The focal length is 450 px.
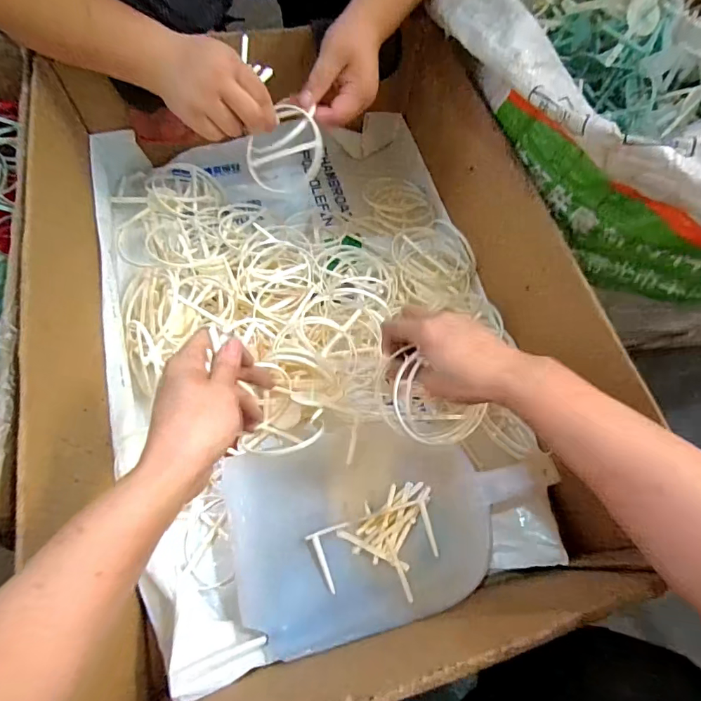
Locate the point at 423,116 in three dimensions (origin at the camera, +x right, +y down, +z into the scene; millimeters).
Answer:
(104, -331, 640)

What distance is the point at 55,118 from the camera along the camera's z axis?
19.51 inches

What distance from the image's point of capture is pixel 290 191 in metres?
0.669

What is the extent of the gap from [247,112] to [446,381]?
0.337 metres

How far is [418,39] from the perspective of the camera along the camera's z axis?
23.85 inches

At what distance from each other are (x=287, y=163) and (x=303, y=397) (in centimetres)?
40.2

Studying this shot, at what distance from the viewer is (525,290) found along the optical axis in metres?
0.501

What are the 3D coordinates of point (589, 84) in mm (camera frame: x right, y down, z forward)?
(297, -330, 561)

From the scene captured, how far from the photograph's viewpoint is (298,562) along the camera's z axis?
1.464 ft

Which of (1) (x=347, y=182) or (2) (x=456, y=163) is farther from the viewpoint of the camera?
(1) (x=347, y=182)

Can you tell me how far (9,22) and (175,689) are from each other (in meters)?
0.639

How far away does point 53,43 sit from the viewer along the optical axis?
0.458 m

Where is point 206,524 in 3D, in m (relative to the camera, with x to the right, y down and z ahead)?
(-0.151, 0.182, 0.474)

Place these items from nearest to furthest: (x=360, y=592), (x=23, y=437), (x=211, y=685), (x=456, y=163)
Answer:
(x=23, y=437) → (x=211, y=685) → (x=360, y=592) → (x=456, y=163)

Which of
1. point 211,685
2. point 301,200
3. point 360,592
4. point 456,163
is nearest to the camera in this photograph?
point 211,685

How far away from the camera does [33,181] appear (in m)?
0.429

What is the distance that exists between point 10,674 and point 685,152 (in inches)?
21.36

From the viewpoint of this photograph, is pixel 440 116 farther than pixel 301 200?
No

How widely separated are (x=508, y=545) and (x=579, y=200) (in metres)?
0.359

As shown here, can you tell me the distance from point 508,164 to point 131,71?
0.405 m

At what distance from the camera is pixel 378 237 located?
644 mm

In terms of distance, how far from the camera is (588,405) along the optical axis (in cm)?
31.1

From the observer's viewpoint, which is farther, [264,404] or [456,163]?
[456,163]
